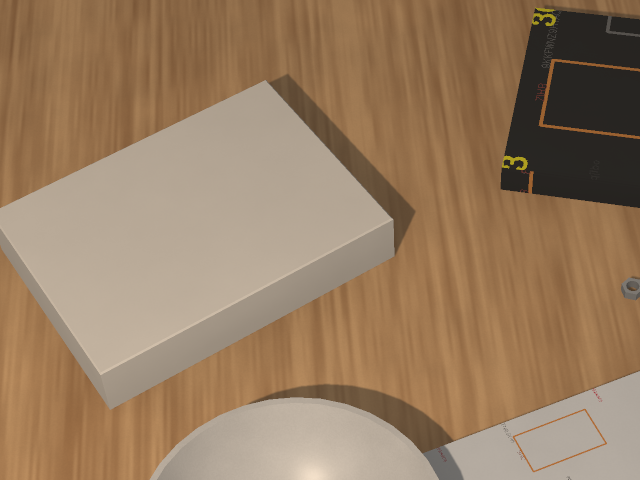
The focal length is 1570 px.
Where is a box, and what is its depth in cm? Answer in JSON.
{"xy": [192, 240], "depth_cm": 78.3}
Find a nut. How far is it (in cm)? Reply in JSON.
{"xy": [629, 293], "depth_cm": 78.0}
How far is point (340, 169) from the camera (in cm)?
80.9
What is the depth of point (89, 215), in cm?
79.8
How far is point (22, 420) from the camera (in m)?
0.757
